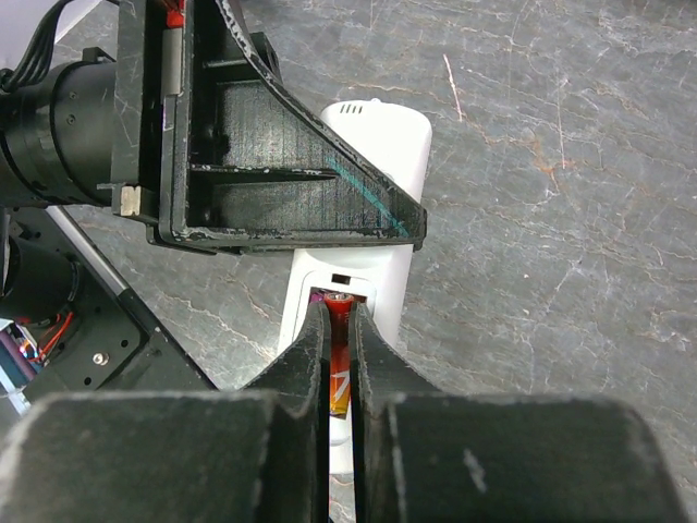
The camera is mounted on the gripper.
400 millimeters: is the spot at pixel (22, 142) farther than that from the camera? no
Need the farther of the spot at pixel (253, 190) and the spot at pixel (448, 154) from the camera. the spot at pixel (448, 154)
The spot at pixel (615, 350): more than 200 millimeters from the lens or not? yes
